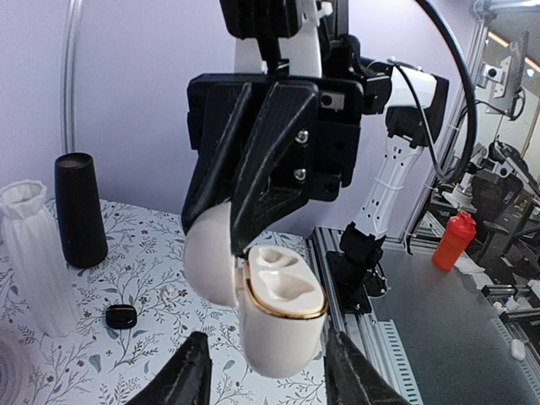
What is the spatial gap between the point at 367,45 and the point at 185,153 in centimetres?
52.0

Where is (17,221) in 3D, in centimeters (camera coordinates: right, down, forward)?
(-29.1, 2.6, 24.6)

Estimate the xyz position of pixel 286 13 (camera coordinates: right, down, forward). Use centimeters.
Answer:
(0.8, -8.0, 10.6)

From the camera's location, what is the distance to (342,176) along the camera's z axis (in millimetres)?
166

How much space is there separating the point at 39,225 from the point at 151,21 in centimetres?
53.0

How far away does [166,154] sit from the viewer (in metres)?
0.70

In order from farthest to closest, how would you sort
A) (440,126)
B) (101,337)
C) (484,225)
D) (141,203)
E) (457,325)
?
(484,225) → (141,203) → (457,325) → (440,126) → (101,337)

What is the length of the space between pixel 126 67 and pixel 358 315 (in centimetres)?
77.0

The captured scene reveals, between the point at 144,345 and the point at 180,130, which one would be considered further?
the point at 180,130

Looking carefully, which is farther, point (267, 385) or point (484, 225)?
point (484, 225)

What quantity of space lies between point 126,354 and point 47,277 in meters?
0.17

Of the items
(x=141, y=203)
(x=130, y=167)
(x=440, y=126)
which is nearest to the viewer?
(x=440, y=126)

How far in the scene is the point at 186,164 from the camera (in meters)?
0.72

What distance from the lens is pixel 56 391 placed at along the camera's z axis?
260mm

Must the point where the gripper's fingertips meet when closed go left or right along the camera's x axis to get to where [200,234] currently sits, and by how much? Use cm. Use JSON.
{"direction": "left", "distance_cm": 1.8}

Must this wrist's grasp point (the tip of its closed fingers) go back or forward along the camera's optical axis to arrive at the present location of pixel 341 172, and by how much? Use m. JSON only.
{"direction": "forward", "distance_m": 0.066}

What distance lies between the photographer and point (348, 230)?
551mm

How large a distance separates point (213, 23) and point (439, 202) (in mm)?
1174

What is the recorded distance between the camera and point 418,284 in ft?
2.12

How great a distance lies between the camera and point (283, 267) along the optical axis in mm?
87

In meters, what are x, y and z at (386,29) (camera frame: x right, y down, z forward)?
(0.281, -0.400, 0.558)

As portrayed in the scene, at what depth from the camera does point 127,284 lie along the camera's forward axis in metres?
0.48

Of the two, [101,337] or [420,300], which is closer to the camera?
[101,337]

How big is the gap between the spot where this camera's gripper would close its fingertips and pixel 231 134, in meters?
0.08

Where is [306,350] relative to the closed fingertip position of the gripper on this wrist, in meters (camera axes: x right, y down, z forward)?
(0.010, -0.010, -0.023)

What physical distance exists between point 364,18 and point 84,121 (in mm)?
760

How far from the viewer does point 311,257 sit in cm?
69.3
